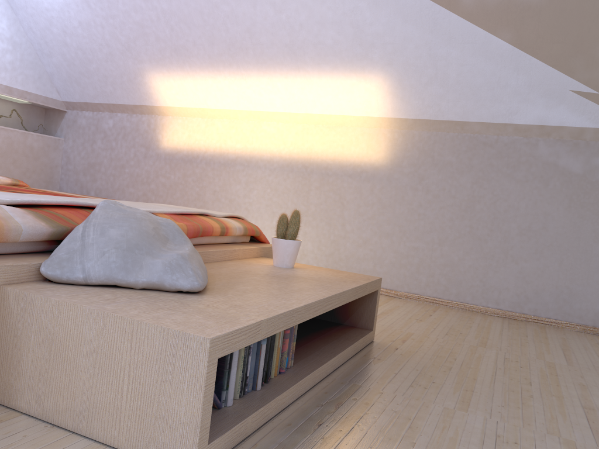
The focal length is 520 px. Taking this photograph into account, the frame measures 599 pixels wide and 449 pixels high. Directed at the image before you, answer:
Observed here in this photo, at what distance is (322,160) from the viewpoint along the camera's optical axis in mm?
4082

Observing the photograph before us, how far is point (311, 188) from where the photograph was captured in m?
4.12

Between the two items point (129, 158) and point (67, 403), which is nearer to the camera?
point (67, 403)

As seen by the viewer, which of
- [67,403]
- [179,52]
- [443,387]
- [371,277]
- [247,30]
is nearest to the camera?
[67,403]

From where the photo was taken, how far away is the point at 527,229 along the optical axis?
3.50 meters

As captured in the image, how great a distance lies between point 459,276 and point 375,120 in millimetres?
1291

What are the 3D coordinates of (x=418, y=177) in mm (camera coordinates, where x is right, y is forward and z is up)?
(869, 3788, 344)

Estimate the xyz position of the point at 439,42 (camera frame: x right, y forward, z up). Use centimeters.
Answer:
(89, 329, 115)

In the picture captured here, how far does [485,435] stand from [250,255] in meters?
1.41

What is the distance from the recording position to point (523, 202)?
11.5ft

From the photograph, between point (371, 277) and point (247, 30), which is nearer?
point (371, 277)

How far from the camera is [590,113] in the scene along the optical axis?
10.6ft

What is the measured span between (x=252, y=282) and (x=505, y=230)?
231cm

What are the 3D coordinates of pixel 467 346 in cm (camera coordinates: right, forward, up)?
(84, 260, -61)

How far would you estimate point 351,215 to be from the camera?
13.1 feet

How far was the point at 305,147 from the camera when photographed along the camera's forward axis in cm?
414

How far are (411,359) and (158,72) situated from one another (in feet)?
10.7

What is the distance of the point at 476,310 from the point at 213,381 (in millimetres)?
2859

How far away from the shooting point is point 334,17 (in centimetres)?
344

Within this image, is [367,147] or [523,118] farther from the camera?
[367,147]

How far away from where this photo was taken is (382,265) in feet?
12.8

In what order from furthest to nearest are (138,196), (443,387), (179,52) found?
1. (138,196)
2. (179,52)
3. (443,387)

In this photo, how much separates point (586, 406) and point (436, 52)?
229 cm
